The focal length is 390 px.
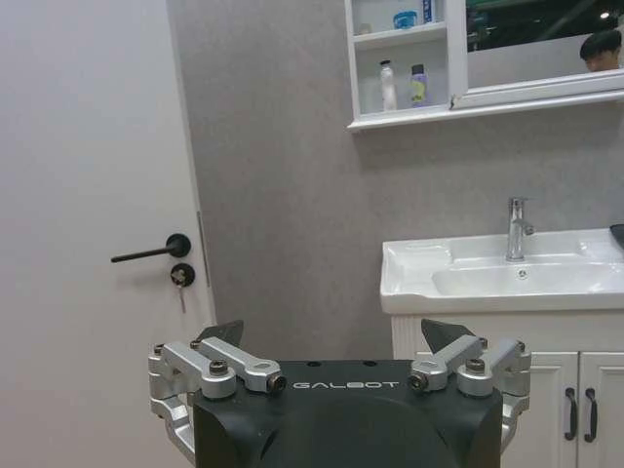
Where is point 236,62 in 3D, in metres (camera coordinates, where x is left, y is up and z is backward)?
(0.245, 0.547, -1.187)

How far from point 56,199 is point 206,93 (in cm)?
63.0

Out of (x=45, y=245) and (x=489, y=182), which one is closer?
(x=45, y=245)

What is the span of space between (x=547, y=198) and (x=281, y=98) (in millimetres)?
851

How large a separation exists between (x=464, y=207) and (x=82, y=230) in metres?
0.996

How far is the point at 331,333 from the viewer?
1.301 metres

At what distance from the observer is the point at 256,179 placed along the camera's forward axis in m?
1.243

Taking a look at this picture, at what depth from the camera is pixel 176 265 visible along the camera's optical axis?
75.2 cm

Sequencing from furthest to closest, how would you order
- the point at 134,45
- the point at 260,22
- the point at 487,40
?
the point at 260,22, the point at 487,40, the point at 134,45

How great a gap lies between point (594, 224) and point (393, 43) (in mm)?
788

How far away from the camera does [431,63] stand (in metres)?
1.086

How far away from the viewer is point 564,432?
0.785 m

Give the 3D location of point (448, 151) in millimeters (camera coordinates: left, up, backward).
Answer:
(-394, 254, -1122)

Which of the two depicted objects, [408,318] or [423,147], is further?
[423,147]

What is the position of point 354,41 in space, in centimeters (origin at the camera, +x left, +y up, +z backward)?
(-10.9, 54.3, -105.1)

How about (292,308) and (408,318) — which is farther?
(292,308)

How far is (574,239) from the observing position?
1.103 metres

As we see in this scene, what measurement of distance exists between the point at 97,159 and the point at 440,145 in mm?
890

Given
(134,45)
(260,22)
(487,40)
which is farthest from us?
(260,22)

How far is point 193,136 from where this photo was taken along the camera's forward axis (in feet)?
3.755

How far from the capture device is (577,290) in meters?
1.005

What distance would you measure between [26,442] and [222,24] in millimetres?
1223

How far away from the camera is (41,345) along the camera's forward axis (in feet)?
2.660
